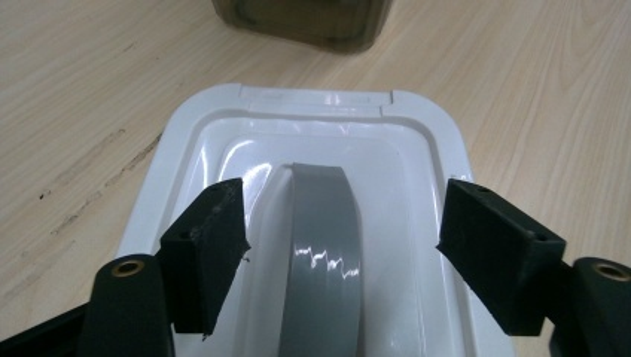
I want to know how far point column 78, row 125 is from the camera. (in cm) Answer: 19.7cm
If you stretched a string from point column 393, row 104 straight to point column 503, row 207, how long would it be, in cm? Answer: 12.3cm
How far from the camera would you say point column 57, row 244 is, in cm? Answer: 16.0cm
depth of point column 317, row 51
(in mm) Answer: 232mm
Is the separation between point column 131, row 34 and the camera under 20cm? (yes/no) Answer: No
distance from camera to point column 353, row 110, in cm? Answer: 18.9cm
